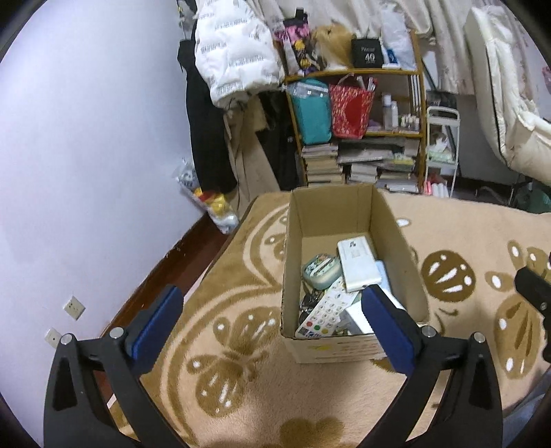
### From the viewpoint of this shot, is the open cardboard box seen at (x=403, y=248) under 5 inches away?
no

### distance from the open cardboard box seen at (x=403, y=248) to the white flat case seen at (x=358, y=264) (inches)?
3.2 inches

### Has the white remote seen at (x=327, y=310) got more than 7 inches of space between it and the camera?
yes

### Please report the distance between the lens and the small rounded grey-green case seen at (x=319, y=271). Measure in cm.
29.8 centimetres

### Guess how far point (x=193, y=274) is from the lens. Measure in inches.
44.1 inches

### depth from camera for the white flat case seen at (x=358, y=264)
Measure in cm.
28.9 centimetres

